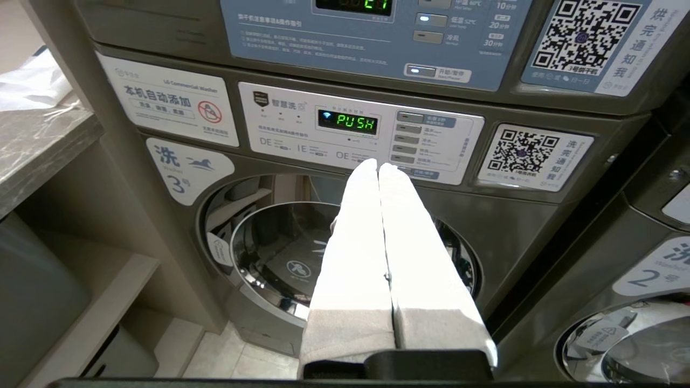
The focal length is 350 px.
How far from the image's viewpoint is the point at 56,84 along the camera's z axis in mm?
539

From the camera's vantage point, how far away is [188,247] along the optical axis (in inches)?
30.76

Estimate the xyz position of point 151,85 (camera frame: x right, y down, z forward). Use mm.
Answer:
(-241, -141, 438)

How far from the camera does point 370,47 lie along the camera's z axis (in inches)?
13.32

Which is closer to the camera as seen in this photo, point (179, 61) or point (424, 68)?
point (424, 68)

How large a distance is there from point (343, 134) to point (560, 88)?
229 mm

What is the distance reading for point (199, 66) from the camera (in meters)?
0.396

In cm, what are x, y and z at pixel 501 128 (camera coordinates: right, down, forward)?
(16.9, -7.7, 38.6)

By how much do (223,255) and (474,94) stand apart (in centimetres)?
56.6

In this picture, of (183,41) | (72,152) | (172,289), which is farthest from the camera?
(172,289)

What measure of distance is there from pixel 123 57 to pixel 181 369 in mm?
969

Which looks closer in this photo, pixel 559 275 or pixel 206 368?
pixel 559 275

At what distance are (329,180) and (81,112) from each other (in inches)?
15.20

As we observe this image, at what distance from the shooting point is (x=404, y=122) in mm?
395

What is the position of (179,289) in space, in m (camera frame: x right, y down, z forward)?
(-0.439, 0.238, 0.930)

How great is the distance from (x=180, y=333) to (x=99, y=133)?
0.794 m

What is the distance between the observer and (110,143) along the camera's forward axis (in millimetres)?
558

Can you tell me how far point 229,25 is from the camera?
0.350 meters

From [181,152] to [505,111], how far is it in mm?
432

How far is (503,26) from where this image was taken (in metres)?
0.305

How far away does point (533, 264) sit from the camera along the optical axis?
0.653m

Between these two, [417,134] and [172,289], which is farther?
[172,289]

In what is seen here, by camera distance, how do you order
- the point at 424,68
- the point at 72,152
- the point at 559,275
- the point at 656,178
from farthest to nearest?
the point at 559,275, the point at 72,152, the point at 656,178, the point at 424,68
